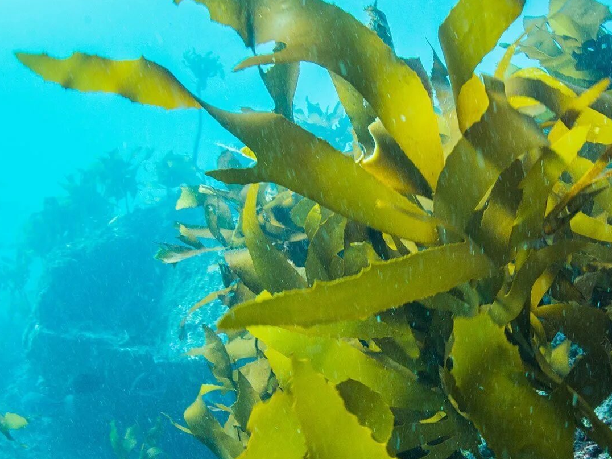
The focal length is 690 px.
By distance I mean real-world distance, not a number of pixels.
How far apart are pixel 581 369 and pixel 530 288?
127mm

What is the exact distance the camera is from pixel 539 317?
703mm

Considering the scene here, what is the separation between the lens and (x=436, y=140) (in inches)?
28.3

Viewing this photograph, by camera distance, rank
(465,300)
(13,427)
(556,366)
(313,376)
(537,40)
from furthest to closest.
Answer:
(13,427), (537,40), (556,366), (465,300), (313,376)

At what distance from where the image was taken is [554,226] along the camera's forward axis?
683 mm

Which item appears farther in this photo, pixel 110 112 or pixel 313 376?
pixel 110 112

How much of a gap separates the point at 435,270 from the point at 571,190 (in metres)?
0.19

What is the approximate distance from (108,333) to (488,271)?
50.5 feet

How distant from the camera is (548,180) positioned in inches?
24.1

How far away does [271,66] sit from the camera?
0.85 metres

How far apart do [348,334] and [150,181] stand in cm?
2968

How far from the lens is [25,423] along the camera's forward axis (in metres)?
6.41

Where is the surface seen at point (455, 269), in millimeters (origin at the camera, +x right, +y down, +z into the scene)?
(131, 36, 585)

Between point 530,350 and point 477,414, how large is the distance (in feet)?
0.45

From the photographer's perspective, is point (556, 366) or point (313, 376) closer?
point (313, 376)

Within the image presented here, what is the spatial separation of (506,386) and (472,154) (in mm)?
221

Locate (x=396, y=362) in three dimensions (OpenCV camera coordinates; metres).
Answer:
(0.11, 0.16, 0.80)

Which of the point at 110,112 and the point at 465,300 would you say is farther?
the point at 110,112

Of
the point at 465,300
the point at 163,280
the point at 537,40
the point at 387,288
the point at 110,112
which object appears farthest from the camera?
the point at 110,112

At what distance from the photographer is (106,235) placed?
17617 mm

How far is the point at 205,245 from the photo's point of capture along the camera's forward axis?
11.4 ft

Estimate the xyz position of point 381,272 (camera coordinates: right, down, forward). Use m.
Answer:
(0.06, 0.03, 0.53)

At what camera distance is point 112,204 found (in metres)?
22.7
